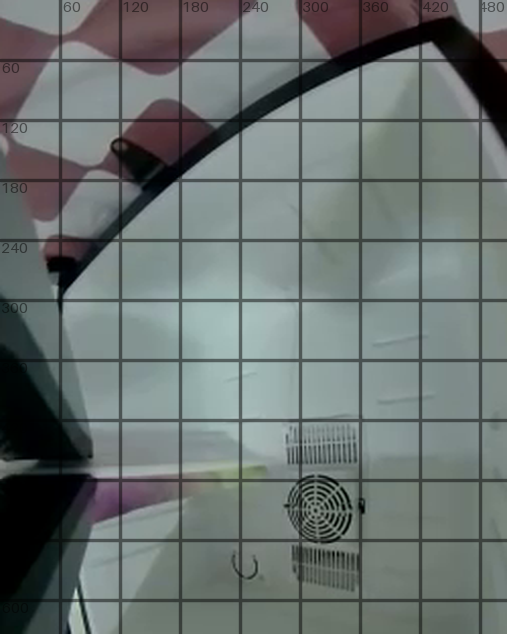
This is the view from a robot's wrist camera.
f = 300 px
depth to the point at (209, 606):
255 mm
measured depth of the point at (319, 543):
290 mm
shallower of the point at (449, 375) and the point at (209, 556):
The point at (449, 375)
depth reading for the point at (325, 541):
286 mm
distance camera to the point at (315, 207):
281 mm
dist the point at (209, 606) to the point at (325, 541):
174 mm
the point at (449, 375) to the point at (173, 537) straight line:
391 mm
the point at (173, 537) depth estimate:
323 mm
